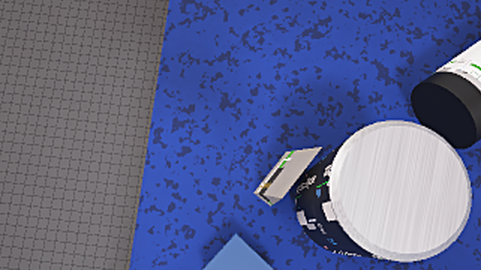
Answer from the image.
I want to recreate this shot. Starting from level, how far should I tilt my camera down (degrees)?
76
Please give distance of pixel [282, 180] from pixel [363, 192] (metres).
0.08
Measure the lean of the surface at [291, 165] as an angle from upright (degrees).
14
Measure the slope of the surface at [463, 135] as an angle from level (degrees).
90
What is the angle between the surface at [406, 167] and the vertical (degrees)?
90
